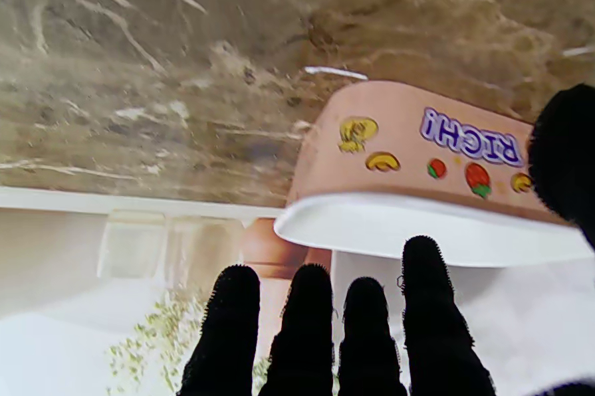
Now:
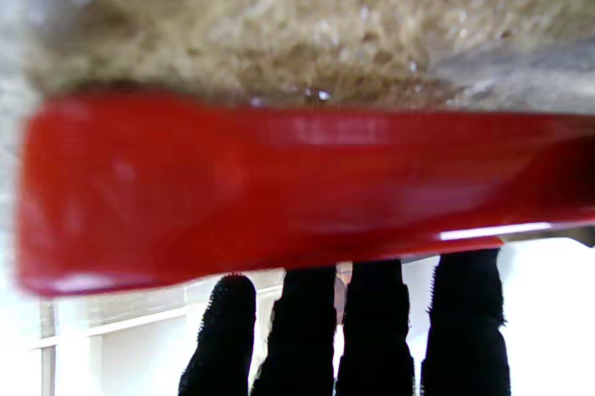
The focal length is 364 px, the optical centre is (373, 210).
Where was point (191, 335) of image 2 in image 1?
[106, 241]
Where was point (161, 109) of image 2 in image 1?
out of view
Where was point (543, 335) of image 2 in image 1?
[508, 361]
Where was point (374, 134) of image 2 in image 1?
moved
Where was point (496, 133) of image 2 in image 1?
moved
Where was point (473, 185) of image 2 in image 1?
moved
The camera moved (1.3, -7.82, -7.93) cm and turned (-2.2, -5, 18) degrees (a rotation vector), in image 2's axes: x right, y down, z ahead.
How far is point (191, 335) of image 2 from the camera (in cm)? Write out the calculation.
Match in image 1: (106, 241)
Lens distortion: small
Without the rotation = (106, 241) rotated by (2.2, 5, -18) degrees = (172, 297)
Parallax in y = 297 - 335 = -38 px
Pixels from centre = 297 - 210 = 87 px
Depth = (focal length * move down - pixels from centre * move ahead) / parallax = (364 * (-7.82) - 87 * (-7.93)) / (-38) = (-2846.48 - (-689.91)) / (-38) = -2156.57 / (-38) = 56.8 cm
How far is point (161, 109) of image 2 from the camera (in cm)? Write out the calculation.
Match in image 1: out of view, so can't triangulate
Depth ~ 5.6 cm
